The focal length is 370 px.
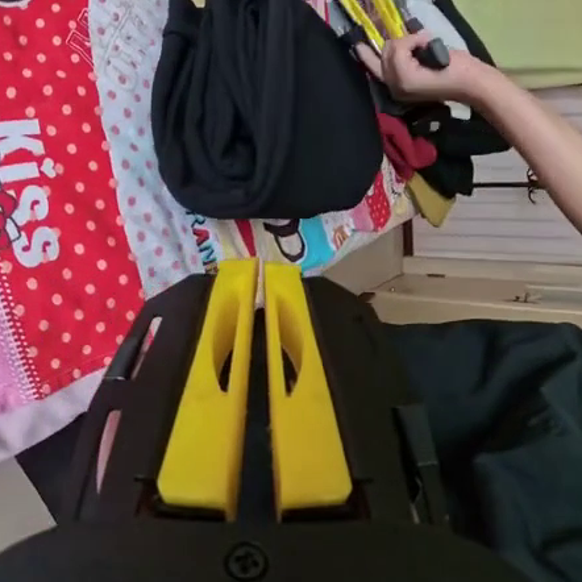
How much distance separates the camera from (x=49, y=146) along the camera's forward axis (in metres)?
0.21

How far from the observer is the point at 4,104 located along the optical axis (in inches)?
6.93

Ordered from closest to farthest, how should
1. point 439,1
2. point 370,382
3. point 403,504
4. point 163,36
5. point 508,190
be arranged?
point 403,504 < point 370,382 < point 163,36 < point 439,1 < point 508,190

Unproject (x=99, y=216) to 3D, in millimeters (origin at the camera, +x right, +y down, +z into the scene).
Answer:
(-136, -53, 240)

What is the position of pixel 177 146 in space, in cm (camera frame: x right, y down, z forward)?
(-9.3, -11.9, 28.2)

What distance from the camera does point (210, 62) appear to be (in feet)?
0.92

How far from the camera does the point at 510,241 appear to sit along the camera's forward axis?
2.42 metres

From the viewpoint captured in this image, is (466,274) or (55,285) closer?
(55,285)

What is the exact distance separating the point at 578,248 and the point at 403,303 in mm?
1394

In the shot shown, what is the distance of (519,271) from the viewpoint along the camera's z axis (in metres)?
2.40

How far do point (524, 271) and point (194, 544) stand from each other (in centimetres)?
288.5

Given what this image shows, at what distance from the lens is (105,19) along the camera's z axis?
21.9 cm

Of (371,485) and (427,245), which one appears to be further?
(427,245)

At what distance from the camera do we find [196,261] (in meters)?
0.32

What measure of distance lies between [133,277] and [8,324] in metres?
0.10

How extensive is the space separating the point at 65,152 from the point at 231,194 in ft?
0.44

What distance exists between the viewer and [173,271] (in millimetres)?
295

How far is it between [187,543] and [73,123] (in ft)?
0.87

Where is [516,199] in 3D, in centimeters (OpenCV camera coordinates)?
(155.0, -60.4, 223.6)

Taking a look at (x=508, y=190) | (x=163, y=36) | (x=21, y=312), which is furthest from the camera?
(x=508, y=190)

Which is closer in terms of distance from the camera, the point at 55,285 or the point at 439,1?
the point at 55,285

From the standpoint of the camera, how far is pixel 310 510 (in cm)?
6.2

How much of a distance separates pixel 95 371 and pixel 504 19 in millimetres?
2406
